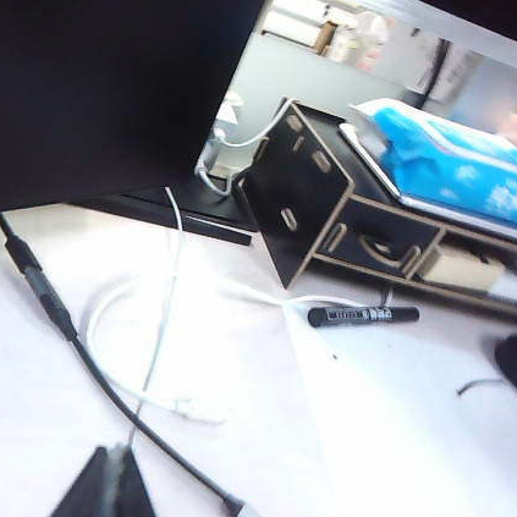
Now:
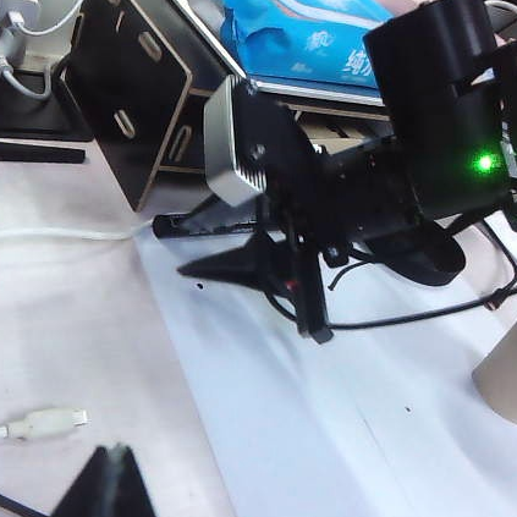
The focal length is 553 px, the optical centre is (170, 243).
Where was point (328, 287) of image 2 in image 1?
[457, 391]
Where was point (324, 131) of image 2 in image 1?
[466, 253]
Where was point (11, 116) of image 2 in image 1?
[198, 203]
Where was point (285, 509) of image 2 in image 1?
out of view
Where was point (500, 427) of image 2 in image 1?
out of view
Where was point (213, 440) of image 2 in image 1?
[331, 470]
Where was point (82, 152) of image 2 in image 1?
[249, 237]
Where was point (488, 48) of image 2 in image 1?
moved
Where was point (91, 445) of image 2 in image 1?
[233, 438]
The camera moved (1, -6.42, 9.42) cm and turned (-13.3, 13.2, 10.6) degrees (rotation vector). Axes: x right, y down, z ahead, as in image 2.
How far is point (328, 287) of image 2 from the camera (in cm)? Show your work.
Match in image 1: (457, 391)
Lens distortion: small
Corrected for the turn = (457, 391) rotated by (13.3, -13.2, -10.6) degrees = (314, 215)
Disparity in y = 215 - 287 = -72 px
Pixels from centre = 215 - 243 = -28 px
Depth = (focal length · move down - pixels from centre · move ahead) / disparity = (553 · (-6.42) - (-28) · 9.42) / (-72) = (-3550.26 - (-263.76)) / (-72) = -3286.5 / (-72) = 45.6 cm
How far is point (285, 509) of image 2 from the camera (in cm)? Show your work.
Match in image 1: out of view, so can't triangulate
Estimated depth ≈ 29.2 cm
